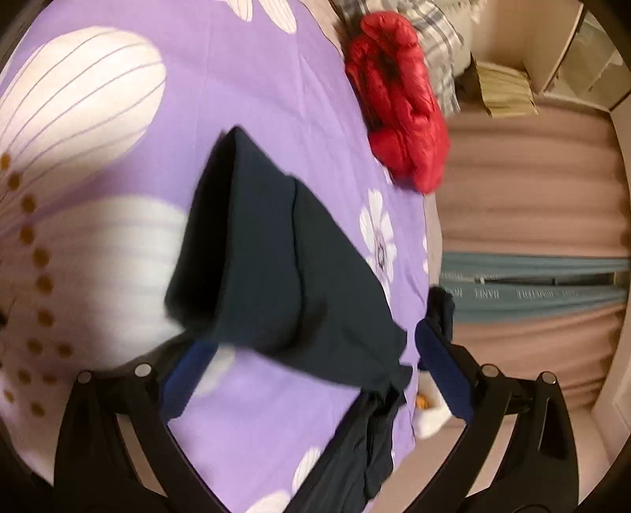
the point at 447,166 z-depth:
133.3 centimetres.
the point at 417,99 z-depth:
35.1 centimetres.
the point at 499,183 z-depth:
116.2 centimetres.
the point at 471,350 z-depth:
131.8 centimetres.
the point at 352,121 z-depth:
37.5 centimetres.
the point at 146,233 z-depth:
9.8 centimetres.
